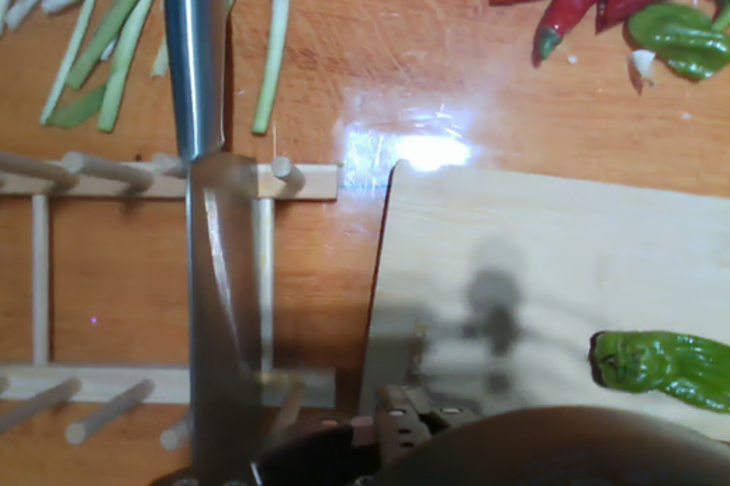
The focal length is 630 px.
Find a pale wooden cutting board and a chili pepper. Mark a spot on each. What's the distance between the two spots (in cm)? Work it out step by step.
Pale wooden cutting board: at (530, 260), depth ≈ 33.9 cm
Chili pepper: at (678, 364), depth ≈ 32.0 cm
Gap across the image ≈ 8.5 cm
Depth gap = 33.9 - 32.0 = 1.9 cm
Straight-line distance = sqrt(gap across the image^2 + depth gap^2) = sqrt(8.5^2 + 1.9^2) = 8.7 cm
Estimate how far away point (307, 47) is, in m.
0.363
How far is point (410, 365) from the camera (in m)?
0.347
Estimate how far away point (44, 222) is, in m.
0.370
